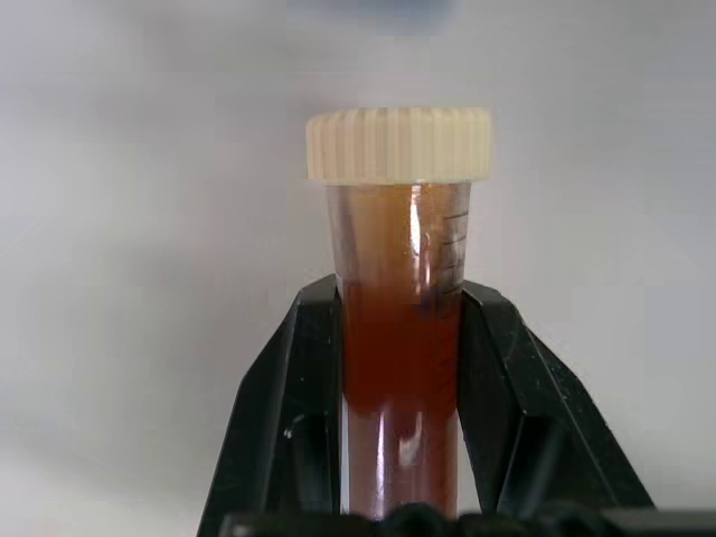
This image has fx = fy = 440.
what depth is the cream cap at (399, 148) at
2.7 in
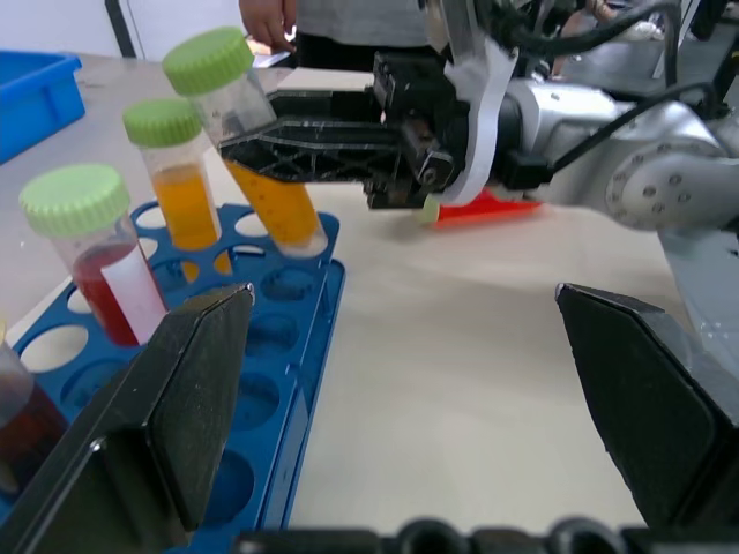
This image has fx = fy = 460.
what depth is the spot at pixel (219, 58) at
6.8 in
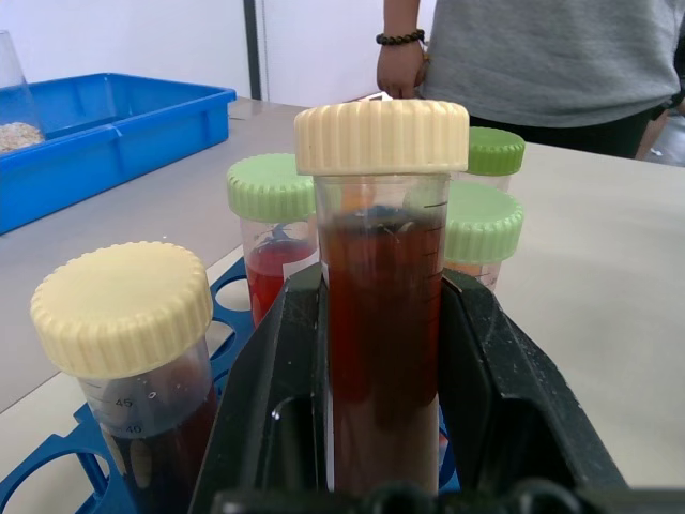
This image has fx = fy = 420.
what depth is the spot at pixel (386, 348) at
3.1 in
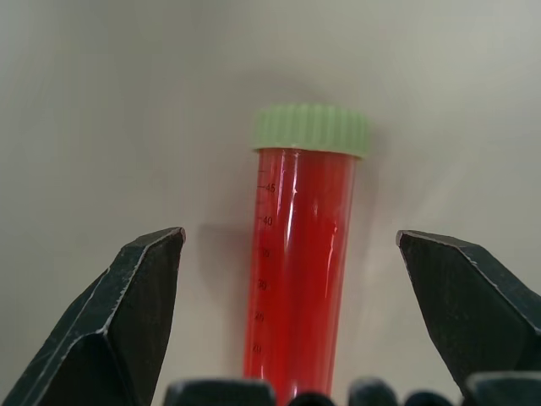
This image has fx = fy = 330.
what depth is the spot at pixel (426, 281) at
3.4 in
